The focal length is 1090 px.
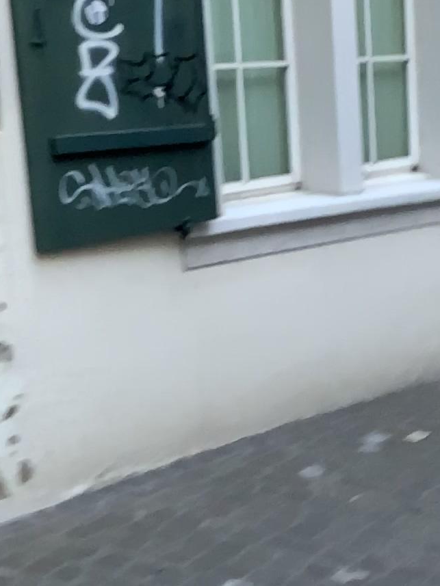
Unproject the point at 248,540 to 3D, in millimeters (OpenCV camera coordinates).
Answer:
(88, 746, 3375)

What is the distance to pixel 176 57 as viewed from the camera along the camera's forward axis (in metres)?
3.88

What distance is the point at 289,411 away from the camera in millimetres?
4558

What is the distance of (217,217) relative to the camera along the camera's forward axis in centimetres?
420

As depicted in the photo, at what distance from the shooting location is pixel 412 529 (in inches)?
134

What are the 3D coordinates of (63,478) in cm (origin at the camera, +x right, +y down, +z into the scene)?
(-53, 63, 381)

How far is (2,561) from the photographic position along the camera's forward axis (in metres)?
3.28

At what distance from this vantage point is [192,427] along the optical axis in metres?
4.20

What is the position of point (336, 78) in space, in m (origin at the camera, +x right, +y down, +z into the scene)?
(0.49, -0.91, 4.59)

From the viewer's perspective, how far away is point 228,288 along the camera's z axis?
169 inches

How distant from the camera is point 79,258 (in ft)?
12.4

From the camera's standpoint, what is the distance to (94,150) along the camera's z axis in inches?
146
